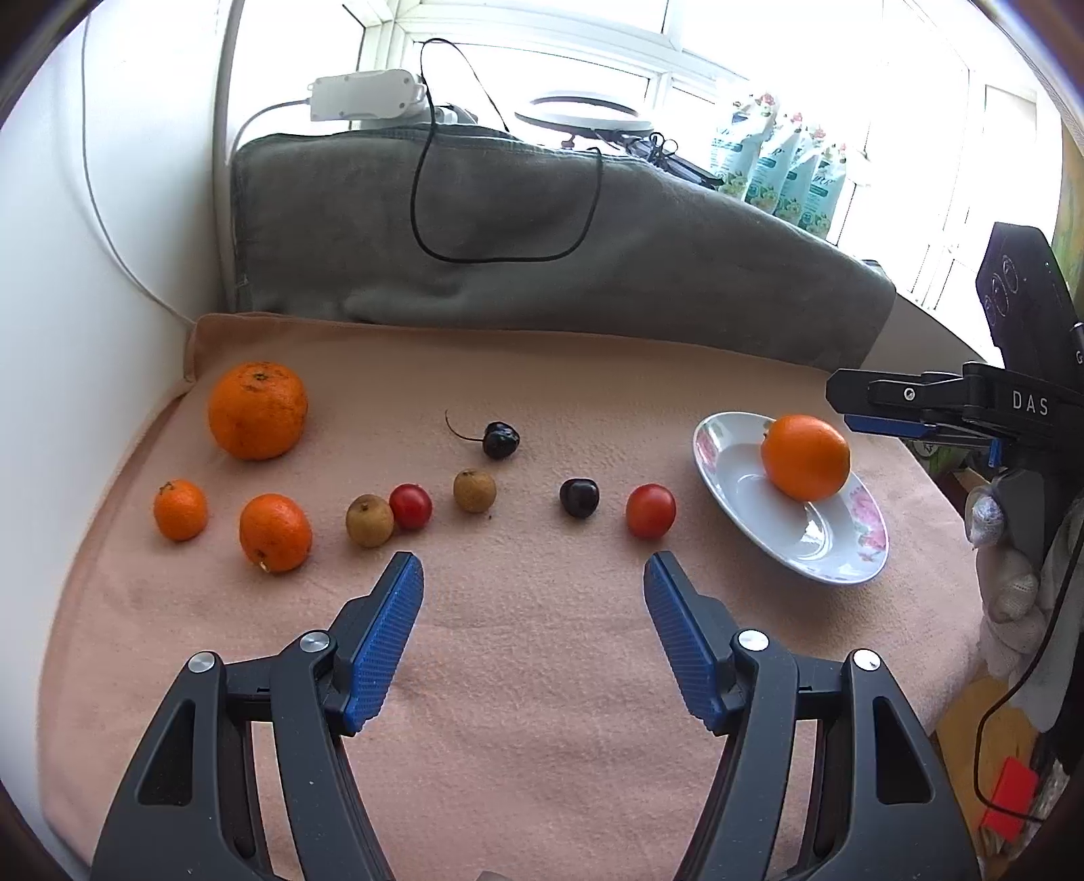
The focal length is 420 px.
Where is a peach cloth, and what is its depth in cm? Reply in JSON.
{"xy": [536, 745], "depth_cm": 14.3}
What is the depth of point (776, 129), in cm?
41.6
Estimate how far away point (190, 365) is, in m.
0.273
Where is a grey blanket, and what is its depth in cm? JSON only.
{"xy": [679, 261], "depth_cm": 35.7}
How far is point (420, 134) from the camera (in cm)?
26.6
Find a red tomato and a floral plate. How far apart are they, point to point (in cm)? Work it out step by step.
Red tomato: at (652, 509), depth ≈ 23.4 cm
Floral plate: at (833, 539), depth ≈ 25.2 cm
Gap across the image ≈ 16.2 cm
Depth gap = 25.2 - 23.4 = 1.8 cm
Total distance = √(gap across the image² + depth gap²) = √(16.2² + 1.8²) = 16.3 cm
